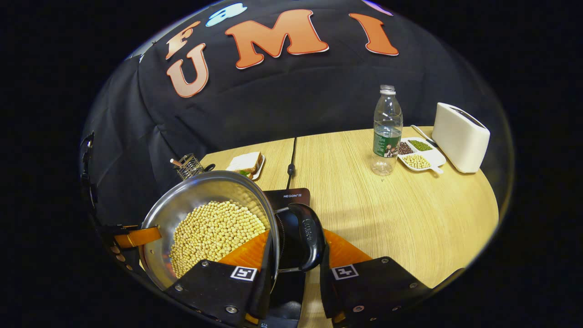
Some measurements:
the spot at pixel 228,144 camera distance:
67.4 cm
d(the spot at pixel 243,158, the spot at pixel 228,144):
29.6 cm
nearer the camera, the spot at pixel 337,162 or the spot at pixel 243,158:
the spot at pixel 337,162
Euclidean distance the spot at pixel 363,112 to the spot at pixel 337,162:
31.8 cm
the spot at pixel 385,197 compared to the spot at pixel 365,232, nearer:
the spot at pixel 365,232
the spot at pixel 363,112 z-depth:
50.7 cm
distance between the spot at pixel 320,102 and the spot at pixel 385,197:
44.5 cm
